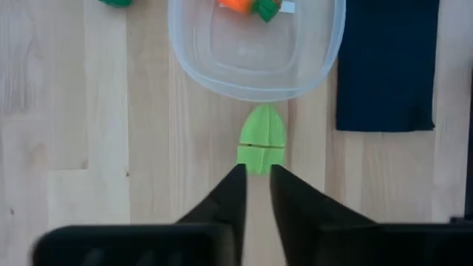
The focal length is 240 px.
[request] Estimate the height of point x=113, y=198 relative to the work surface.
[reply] 0.0 inches.
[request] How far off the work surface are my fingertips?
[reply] 6.8 inches.
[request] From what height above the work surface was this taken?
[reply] 11.0 inches.
